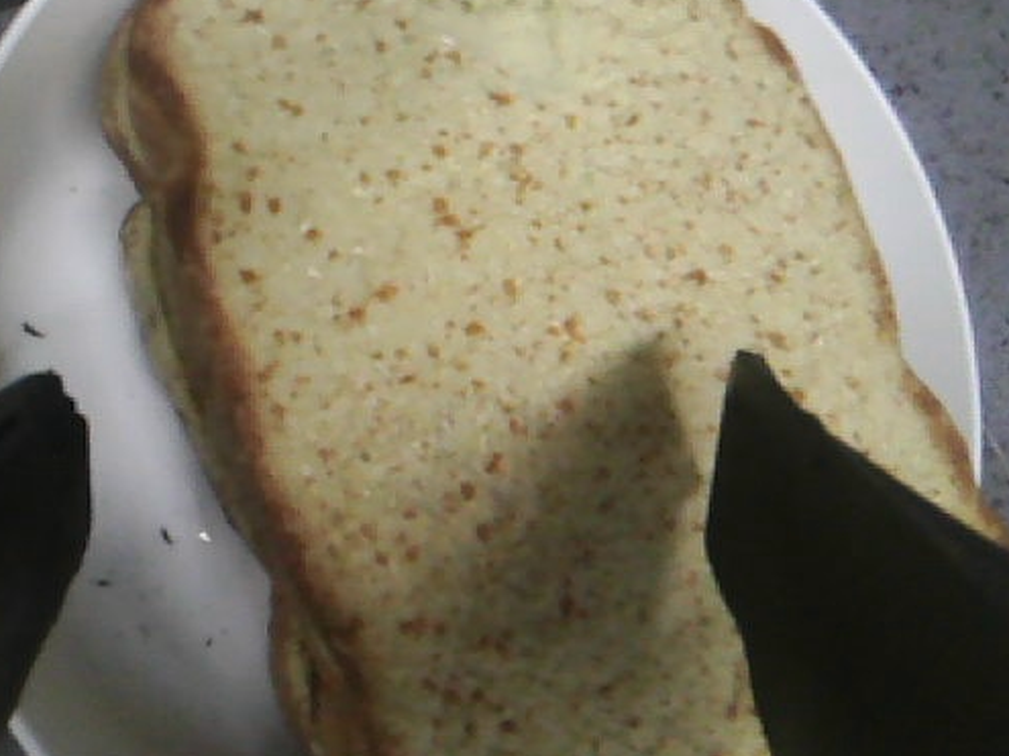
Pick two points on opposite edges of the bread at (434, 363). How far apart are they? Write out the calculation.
True size ≈ 10.9 cm
Opposite edges: (202, 454), (853, 200)
Size in the image = √((853 - 202)² + (454 - 200)²) = 699 px
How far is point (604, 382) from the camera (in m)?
0.14
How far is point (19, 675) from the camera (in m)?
0.09
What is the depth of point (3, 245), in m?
0.14
